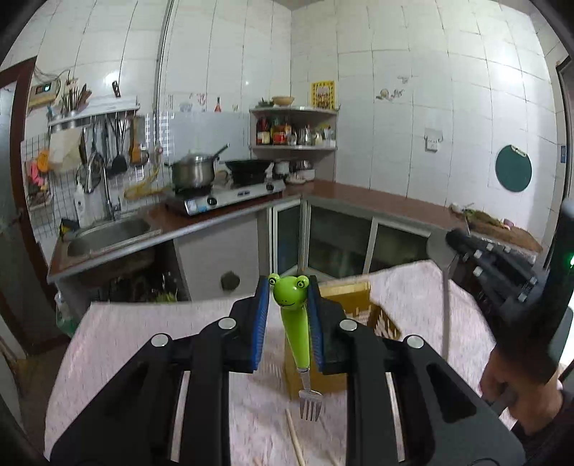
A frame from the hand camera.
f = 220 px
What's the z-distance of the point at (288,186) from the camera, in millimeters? 1668 millimeters from the camera.
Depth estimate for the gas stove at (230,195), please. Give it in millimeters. I'd say 1133 millimeters.
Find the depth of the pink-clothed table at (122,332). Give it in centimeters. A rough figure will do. 34 centimeters from the camera.
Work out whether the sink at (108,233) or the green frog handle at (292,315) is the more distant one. The sink sits farther back.
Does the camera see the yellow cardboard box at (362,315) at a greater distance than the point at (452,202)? No
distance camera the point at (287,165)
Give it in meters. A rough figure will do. It's roughly 1.93 meters from the lens.
